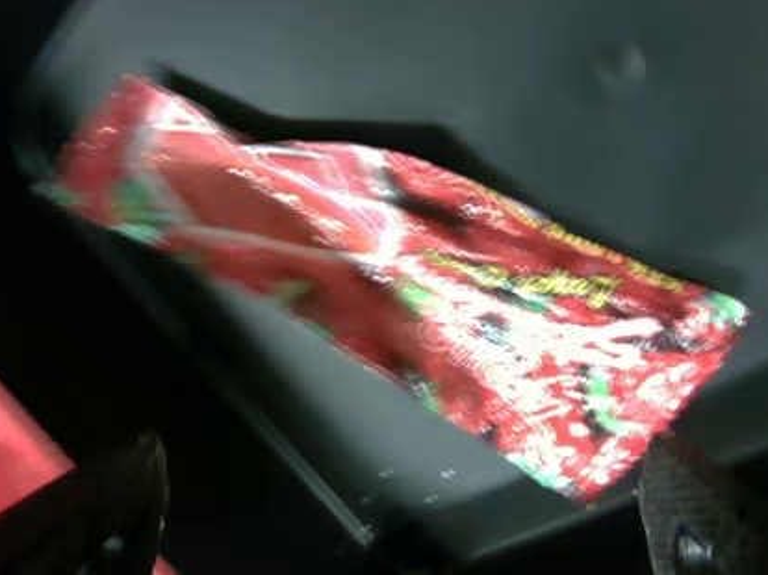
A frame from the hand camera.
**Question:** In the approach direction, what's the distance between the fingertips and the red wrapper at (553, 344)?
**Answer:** 3.1 cm ahead.

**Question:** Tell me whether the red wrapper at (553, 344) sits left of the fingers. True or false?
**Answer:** false

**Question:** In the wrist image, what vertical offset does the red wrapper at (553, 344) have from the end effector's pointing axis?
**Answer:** Should be 0.1 cm up.

